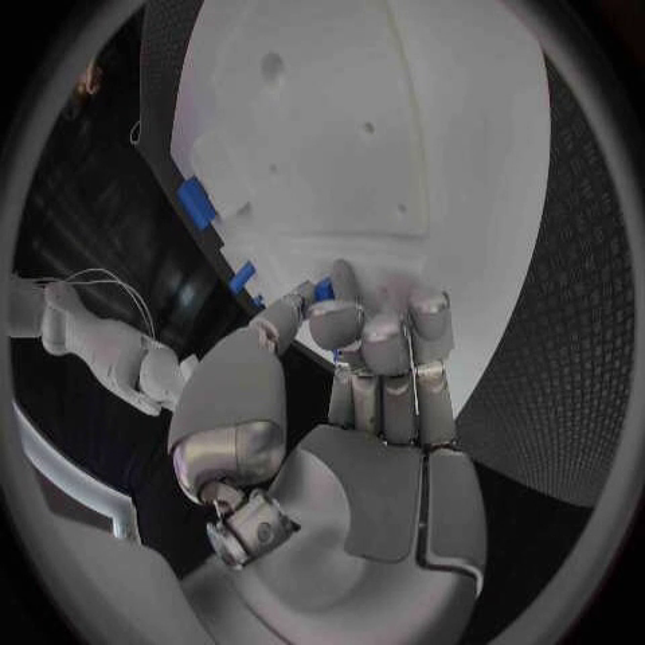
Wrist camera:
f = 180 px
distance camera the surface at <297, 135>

7.5 cm.

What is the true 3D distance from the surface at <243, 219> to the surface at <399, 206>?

17.6 cm.

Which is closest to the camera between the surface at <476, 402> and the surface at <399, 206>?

The surface at <399, 206>.

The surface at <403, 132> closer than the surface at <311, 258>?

Yes.

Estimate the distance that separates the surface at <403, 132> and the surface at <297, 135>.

5.4 cm.

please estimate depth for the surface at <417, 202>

6.5 cm.

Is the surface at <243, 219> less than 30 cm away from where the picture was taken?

Yes.

